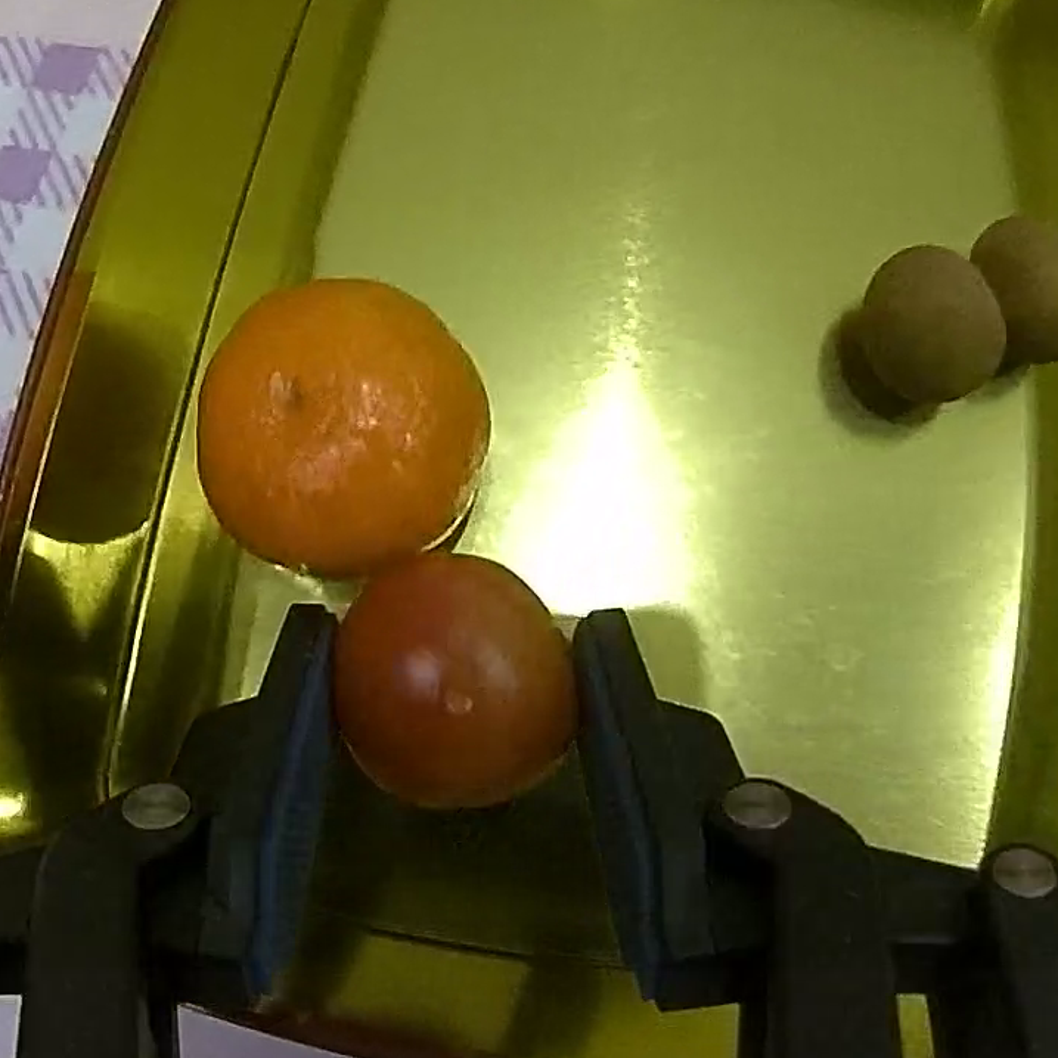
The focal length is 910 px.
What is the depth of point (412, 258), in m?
0.155
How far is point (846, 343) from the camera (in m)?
0.146
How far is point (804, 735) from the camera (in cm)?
12.8
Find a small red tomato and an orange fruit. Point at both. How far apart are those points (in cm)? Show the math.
Small red tomato: at (450, 661), depth: about 10.4 cm
Orange fruit: at (344, 408), depth: about 11.1 cm
Offset across the image: about 3.3 cm
Depth offset = 11.1 - 10.4 = 0.7 cm
Distance = sqrt(offset across the image^2 + depth offset^2) = sqrt(3.3^2 + 0.7^2) = 3.4 cm
